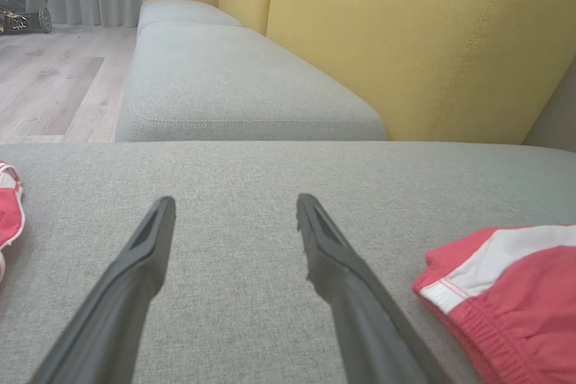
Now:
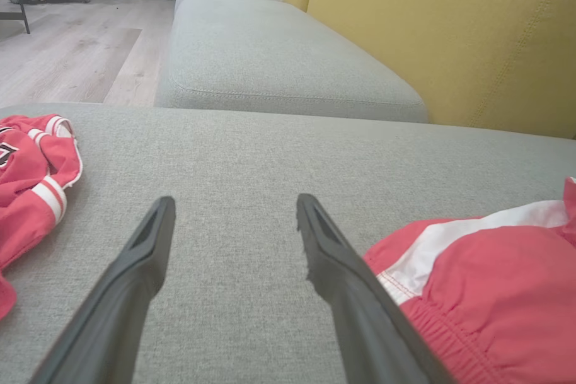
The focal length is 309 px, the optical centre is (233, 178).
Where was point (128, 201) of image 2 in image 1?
[77, 253]
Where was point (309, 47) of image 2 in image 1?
[268, 71]
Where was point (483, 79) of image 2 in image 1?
[433, 93]
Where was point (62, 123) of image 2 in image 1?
[6, 170]
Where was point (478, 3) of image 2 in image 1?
[421, 23]
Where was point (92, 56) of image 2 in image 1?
[53, 87]
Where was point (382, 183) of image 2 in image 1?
[342, 210]
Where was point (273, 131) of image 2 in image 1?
[233, 161]
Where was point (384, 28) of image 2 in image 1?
[338, 48]
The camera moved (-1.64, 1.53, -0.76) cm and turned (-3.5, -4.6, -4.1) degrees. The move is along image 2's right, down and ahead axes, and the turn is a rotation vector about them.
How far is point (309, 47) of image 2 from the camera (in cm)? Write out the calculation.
Same point in image 1: (268, 71)
Lens distortion: small
Without the rotation = (268, 71) rotated by (3.5, 4.6, 4.1) degrees = (303, 52)
Shift in x = 303 - 309 = -6 px, too small to triangulate
Estimated depth ≈ 73.1 cm
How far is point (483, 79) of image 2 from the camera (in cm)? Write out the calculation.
Same point in image 1: (433, 93)
Lens distortion: too large to triangulate
Estimated depth ≈ 57.7 cm
